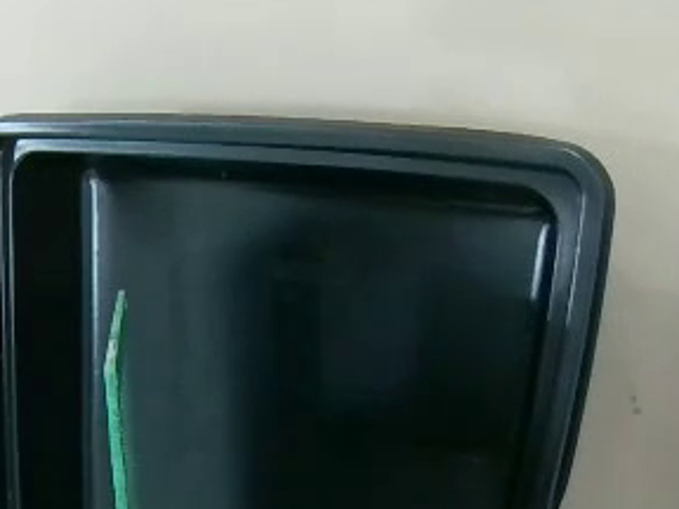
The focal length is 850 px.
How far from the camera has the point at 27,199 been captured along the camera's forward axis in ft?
0.626

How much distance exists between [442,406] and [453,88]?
0.068 m

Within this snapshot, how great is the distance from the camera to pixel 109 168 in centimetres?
20.2

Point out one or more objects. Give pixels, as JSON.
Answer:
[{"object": "BCB", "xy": [119, 430]}]

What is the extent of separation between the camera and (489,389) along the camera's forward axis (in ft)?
0.584

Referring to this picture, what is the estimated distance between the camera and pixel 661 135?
6.41 inches

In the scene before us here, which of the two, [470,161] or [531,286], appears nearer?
[470,161]

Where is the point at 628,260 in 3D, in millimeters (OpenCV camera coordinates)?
(59, 0, 167)

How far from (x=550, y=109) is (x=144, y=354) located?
11.4 cm

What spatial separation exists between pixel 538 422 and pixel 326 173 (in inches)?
2.55

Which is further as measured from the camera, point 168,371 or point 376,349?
point 168,371

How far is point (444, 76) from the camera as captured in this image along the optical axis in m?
0.178

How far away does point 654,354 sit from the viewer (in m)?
0.167

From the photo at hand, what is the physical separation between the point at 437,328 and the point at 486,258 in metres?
0.019

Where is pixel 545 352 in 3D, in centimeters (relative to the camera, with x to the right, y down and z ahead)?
(3.8, 1.7, 15.3)

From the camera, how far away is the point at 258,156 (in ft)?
0.540

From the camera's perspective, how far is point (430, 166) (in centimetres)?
15.2

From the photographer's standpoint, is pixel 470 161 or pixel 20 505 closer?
pixel 470 161
